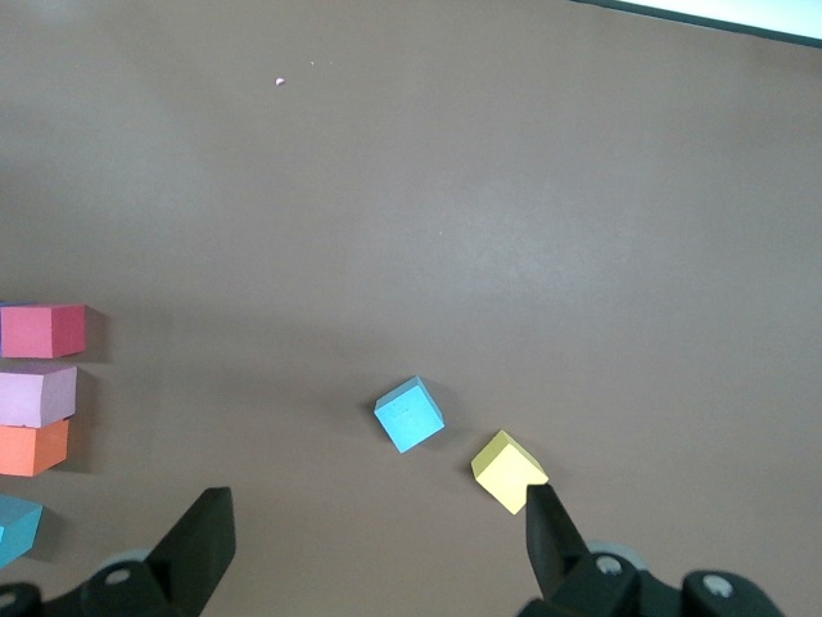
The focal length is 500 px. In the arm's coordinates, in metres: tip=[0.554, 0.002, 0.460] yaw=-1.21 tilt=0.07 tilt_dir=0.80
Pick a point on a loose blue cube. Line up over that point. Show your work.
Loose blue cube: pixel (409, 414)
Spot straight below the gripper: (413, 338)
Gap right in the picture ≈ -0.004 m
Gap up in the picture ≈ -0.082 m
Picture right, in the arm's axes = (cos(yaw), sin(yaw)) = (cos(-1.21), sin(-1.21)) = (0.353, -0.936)
Picture up, in the arm's axes = (-sin(yaw), cos(yaw)) = (0.936, 0.353)
Move = gap right × picture right + gap up × picture up = -0.004 × (0.353, -0.936) + (-0.082) × (0.936, 0.353) = (-0.078, -0.025) m
Target = tip + move = (0.554, 0.002) + (-0.078, -0.025) = (0.476, -0.023) m
Distance to move = √((-0.078)² + (-0.025)²) = 0.082 m
Lined up before the move (within 0.02 m)? 0.082 ≥ 0.02, so no
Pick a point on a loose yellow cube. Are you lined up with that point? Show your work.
Loose yellow cube: pixel (510, 472)
Spot straight below the gripper: (413, 338)
Gap right in the picture ≈ 0.113 m
Gap up in the picture ≈ -0.149 m
Picture right, in the arm's axes = (cos(yaw), sin(yaw)) = (cos(-1.21), sin(-1.21)) = (0.353, -0.936)
Picture up, in the arm's axes = (-sin(yaw), cos(yaw)) = (0.936, 0.353)
Move = gap right × picture right + gap up × picture up = 0.113 × (0.353, -0.936) + (-0.149) × (0.936, 0.353) = (-0.100, -0.158) m
Target = tip + move = (0.554, 0.002) + (-0.100, -0.158) = (0.454, -0.156) m
Distance to move = √((-0.100)² + (-0.158)²) = 0.187 m
Lined up (within 0.02 m)? 0.187 ≥ 0.02, so no
